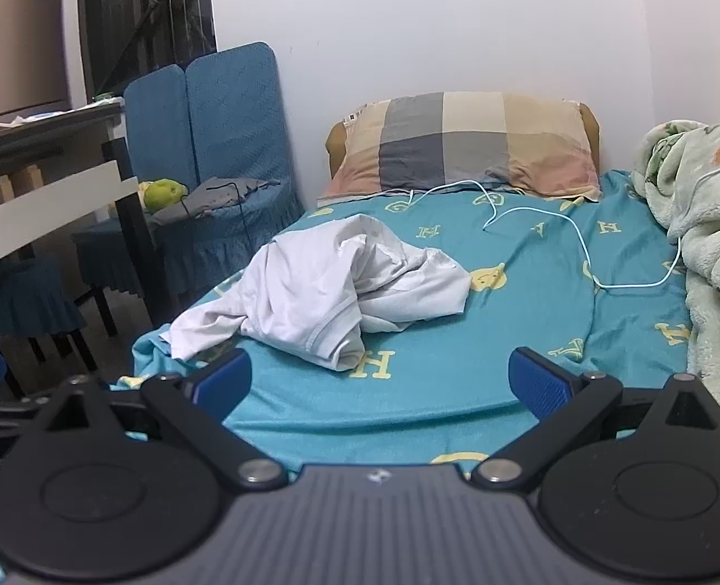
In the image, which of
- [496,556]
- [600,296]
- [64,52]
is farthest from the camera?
[64,52]

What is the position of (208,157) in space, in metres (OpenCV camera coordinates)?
(-0.575, -0.493, 1.404)

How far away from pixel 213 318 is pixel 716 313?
543 millimetres

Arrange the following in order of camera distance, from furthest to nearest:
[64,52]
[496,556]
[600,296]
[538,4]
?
[64,52], [538,4], [600,296], [496,556]

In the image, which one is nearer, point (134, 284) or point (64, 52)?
point (134, 284)

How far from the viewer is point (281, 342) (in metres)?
0.42

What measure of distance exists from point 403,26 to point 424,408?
48.46 inches

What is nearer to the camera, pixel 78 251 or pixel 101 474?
pixel 101 474

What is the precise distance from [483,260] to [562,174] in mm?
484

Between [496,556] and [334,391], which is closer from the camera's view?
[496,556]

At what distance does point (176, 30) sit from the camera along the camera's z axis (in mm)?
1378

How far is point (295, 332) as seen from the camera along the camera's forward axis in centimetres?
40.5

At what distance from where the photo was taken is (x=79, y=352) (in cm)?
131.7

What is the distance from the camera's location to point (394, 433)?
1.117 feet

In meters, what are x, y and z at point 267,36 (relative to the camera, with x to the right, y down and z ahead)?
(-0.348, -0.915, 1.251)

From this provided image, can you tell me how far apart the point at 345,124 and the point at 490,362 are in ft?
3.45

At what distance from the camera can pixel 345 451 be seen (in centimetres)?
32.9

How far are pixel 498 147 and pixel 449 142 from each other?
0.432 ft

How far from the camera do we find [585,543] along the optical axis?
0.133 feet

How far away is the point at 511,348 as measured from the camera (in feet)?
1.36

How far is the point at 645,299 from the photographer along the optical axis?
444mm

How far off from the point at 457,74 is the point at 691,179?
36.53 inches

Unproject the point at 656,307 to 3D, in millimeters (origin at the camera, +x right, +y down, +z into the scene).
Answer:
(375, 28, 422)
